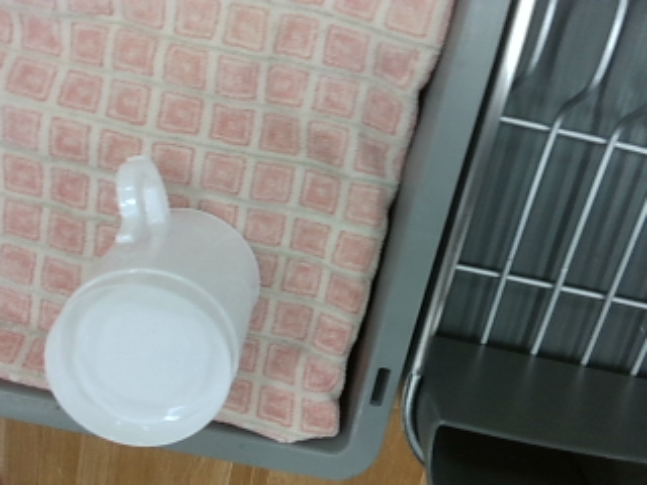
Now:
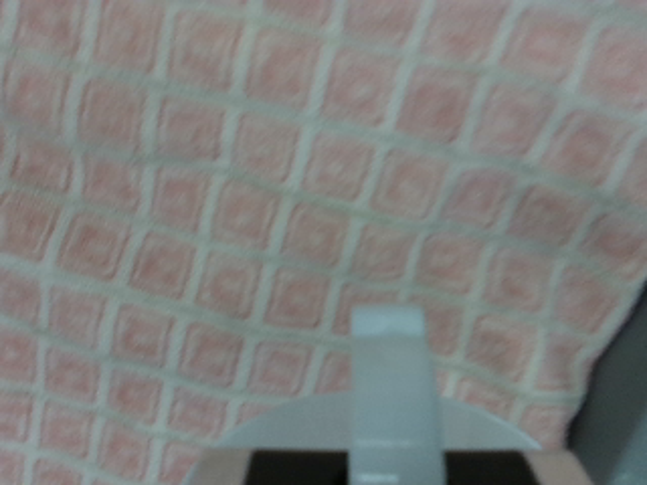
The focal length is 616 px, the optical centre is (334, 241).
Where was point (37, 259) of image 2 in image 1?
out of view
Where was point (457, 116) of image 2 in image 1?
out of view
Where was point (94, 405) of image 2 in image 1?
[40, 202]
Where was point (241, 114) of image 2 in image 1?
out of view
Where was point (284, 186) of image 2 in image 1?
[165, 25]
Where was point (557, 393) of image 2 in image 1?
[371, 176]
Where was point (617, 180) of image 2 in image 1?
[390, 7]
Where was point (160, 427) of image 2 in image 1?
[90, 217]
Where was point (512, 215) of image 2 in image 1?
[327, 41]
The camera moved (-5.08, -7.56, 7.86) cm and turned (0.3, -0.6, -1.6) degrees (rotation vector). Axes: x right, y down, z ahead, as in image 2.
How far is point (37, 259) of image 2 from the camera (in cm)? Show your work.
In image 1: out of view, so can't triangulate
Estimated depth: about 19.4 cm
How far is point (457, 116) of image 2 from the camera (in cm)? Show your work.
In image 1: out of view, so can't triangulate
Estimated depth: about 17.3 cm
